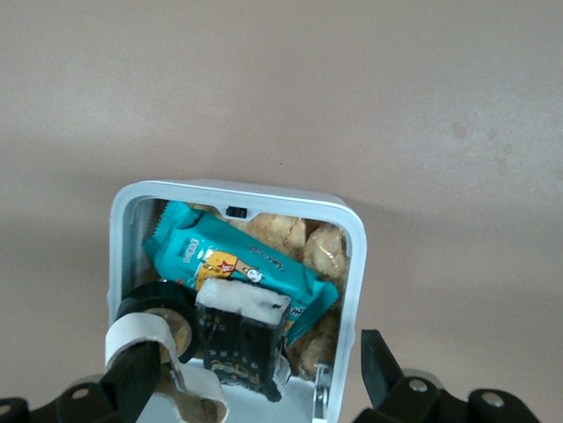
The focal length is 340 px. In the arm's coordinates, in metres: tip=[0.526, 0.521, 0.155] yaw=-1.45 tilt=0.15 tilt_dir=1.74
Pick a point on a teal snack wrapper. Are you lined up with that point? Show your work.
Teal snack wrapper: pixel (194, 247)
Going straight down, the gripper lands at: (267, 323)
Gap right in the image ~ -0.047 m
Gap up in the image ~ 0.035 m
Image right, in the arm's axes = (cos(yaw), sin(yaw)) = (cos(-1.45), sin(-1.45)) = (0.121, -0.993)
Image up, in the arm's axes = (-sin(yaw), cos(yaw)) = (0.993, 0.121)
Move = gap right * image right + gap up * image up = -0.047 * (0.121, -0.993) + 0.035 * (0.993, 0.121) = (0.029, 0.051) m
Goal = tip + move = (0.526, 0.521) + (0.029, 0.051) = (0.555, 0.572) m
Length of the move = sqrt(0.029**2 + 0.051**2) = 0.059 m
Lined up (within 0.02 m)? 0.059 >= 0.02, so no
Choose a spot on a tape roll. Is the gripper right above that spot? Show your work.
Tape roll: pixel (167, 300)
Going straight down, the gripper lands at: (267, 323)
Gap right in the image ~ -0.062 m
Gap up in the image ~ 0.005 m
Image right, in the arm's axes = (cos(yaw), sin(yaw)) = (cos(-1.45), sin(-1.45)) = (0.121, -0.993)
Image up, in the arm's axes = (-sin(yaw), cos(yaw)) = (0.993, 0.121)
Move = gap right * image right + gap up * image up = -0.062 * (0.121, -0.993) + 0.005 * (0.993, 0.121) = (-0.003, 0.062) m
Goal = tip + move = (0.526, 0.521) + (-0.003, 0.062) = (0.523, 0.583) m
Length of the move = sqrt((-0.003)**2 + 0.062**2) = 0.062 m
Lined up (within 0.02 m)? 0.062 >= 0.02, so no
